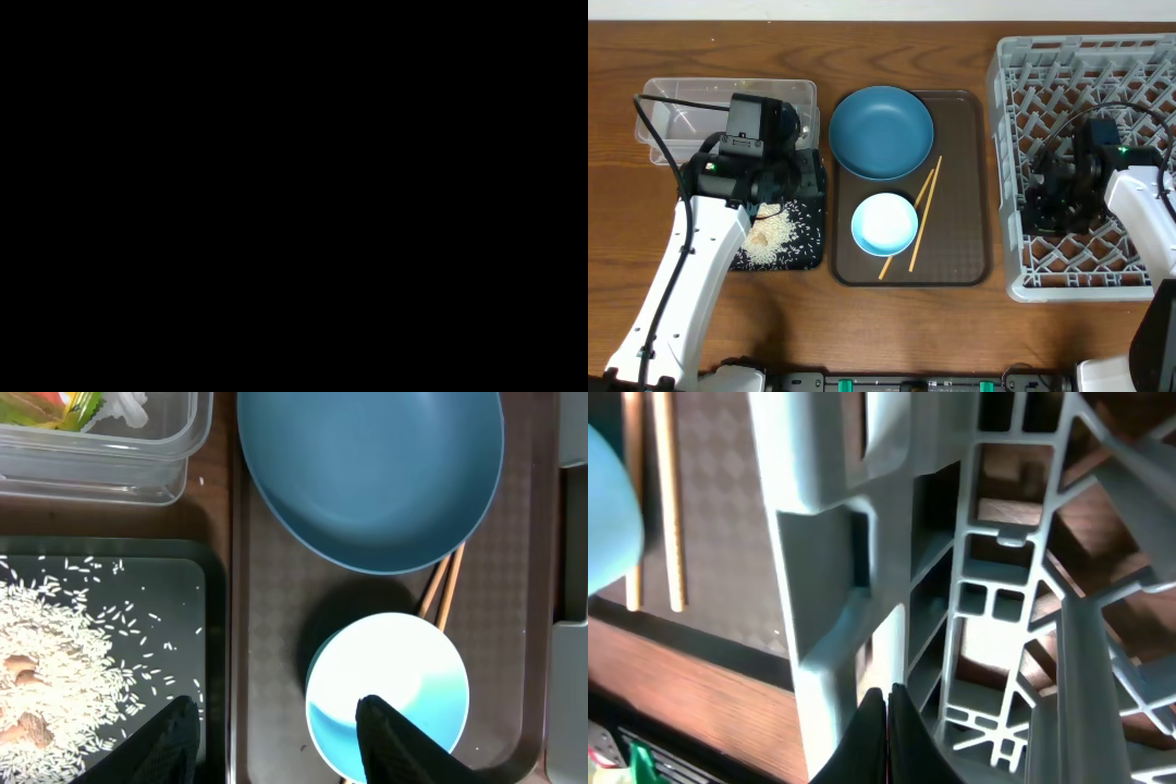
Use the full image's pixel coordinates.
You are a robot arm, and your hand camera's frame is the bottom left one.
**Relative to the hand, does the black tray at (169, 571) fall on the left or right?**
left

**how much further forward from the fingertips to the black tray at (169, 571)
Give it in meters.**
0.156

